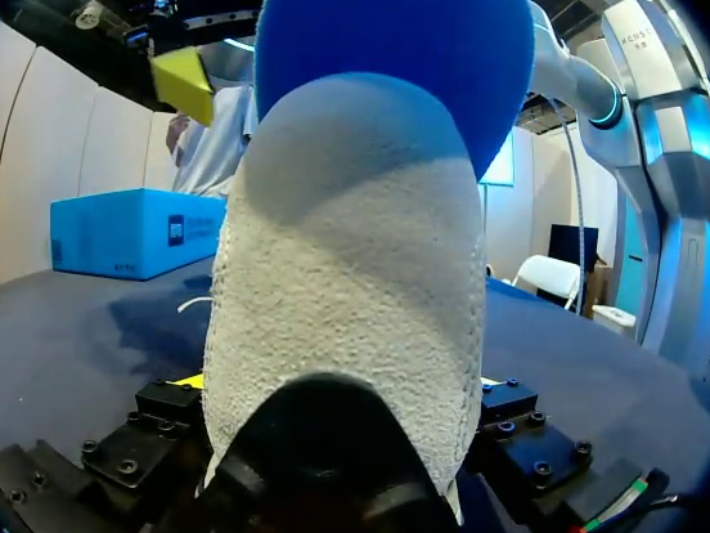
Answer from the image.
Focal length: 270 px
Input: Less than 60 cm between the lens and the surface at [241, 102]? Yes or no?
Output: no
Input: Find the distance between the surface at [239, 148] and the camera.
Output: approx. 89.7 cm
Input: Distance from camera: which is greater, the surface at [540, 249] or the surface at [277, 287]?
Output: the surface at [540, 249]
Input: Please report the distance between the lens and the surface at [531, 348].
Output: approx. 21.1 cm
Input: Please determine how far apart the surface at [259, 372] and the surface at [239, 148] are.
Output: approx. 105.7 cm
Input: What distance separates the surface at [435, 209] from the camera?
Output: approx. 5.1 cm
